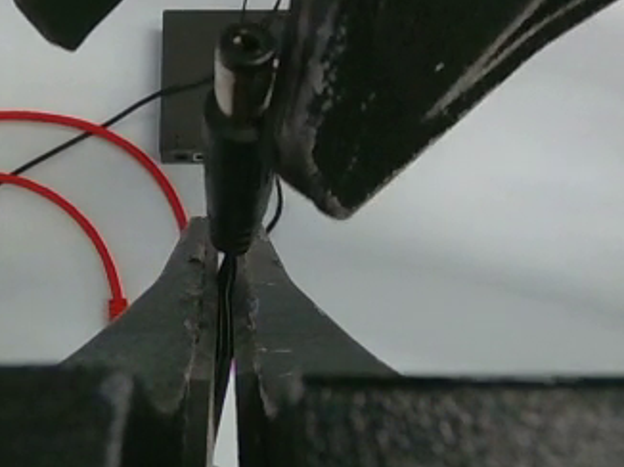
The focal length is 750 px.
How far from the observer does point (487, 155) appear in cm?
49.2

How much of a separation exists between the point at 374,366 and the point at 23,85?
1.469 feet

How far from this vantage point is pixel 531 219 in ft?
1.59

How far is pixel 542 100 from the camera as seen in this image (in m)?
0.51

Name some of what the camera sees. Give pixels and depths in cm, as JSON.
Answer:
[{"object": "black barrel connector", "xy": [240, 127], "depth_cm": 8.8}]

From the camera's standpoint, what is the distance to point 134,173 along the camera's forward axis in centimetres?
46.2

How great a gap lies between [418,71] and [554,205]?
443 mm

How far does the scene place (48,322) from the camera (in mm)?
431

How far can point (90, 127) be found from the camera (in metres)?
0.46

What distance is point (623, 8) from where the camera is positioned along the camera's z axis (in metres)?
0.54

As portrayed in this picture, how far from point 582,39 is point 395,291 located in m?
0.23

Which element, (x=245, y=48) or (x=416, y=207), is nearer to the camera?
(x=245, y=48)

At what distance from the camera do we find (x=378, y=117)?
6.9 cm

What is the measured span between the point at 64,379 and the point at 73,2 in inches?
4.25

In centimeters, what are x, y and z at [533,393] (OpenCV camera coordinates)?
(1.0, 0.7, 3.6)

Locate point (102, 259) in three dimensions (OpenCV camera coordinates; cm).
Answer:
(-12.6, 1.5, 44.4)

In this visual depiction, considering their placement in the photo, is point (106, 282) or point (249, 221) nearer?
point (249, 221)
